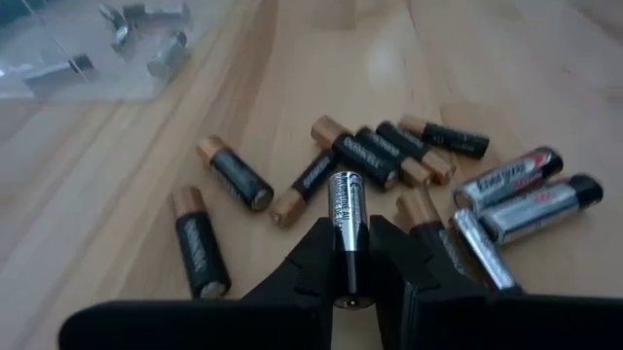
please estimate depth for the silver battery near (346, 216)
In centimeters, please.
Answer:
About 10.5 cm
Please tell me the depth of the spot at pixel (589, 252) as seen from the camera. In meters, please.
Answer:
About 0.115 m
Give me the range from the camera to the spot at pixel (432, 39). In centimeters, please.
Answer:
About 23.9 cm
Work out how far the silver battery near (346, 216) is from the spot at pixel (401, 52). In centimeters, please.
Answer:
About 16.7 cm
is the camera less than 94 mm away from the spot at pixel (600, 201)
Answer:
No
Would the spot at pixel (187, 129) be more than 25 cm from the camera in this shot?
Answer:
No
